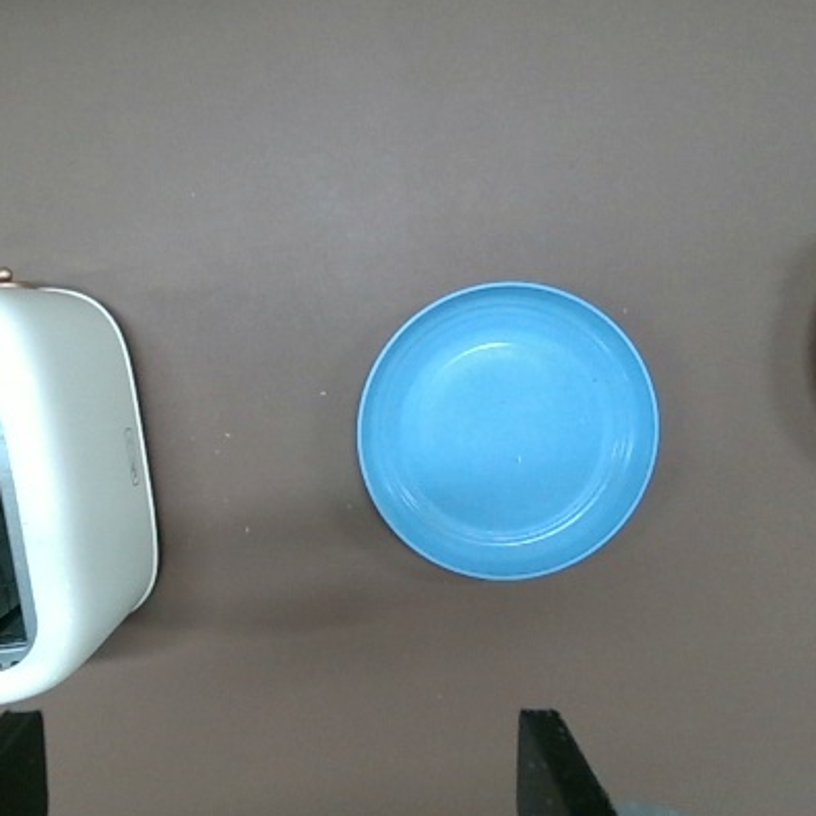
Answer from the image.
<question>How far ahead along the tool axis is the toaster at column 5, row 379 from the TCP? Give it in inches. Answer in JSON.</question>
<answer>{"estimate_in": 9.5}</answer>
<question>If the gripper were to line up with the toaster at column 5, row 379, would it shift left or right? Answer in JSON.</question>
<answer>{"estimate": "left"}</answer>
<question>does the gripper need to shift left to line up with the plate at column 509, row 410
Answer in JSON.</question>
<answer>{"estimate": false}</answer>
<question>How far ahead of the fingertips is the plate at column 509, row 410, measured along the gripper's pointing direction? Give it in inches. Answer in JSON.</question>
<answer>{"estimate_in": 15.2}</answer>
